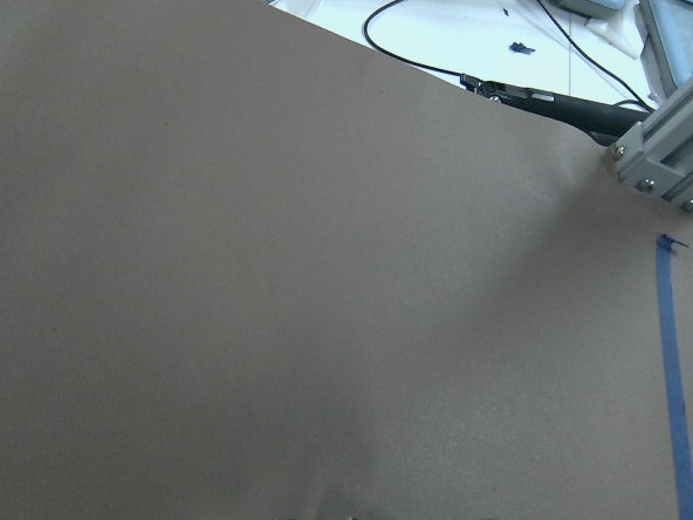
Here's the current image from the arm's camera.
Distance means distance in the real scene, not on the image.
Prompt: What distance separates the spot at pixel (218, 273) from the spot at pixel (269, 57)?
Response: about 14.1 centimeters

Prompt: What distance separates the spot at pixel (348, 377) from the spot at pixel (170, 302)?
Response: about 7.8 centimeters

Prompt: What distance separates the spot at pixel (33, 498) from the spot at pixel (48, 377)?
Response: about 4.0 centimeters

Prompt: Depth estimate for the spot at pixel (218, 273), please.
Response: about 23.1 centimeters

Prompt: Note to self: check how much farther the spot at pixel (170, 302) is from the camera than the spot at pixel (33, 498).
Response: about 4.5 centimeters

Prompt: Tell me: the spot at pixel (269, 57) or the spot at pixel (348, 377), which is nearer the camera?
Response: the spot at pixel (348, 377)

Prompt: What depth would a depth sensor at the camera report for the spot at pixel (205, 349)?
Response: about 21.3 centimeters

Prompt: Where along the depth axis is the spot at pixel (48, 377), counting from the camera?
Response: about 19.2 centimeters

